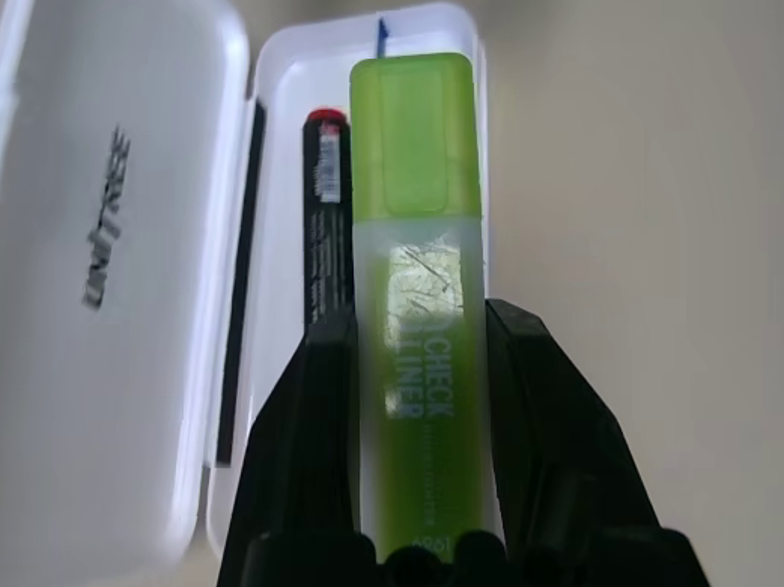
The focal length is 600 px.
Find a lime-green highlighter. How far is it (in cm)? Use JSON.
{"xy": [417, 217], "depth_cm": 11.2}
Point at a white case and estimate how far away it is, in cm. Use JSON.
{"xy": [56, 446], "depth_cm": 15.0}
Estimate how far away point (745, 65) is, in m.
0.193
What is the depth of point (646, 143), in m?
0.195
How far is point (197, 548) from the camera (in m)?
0.194
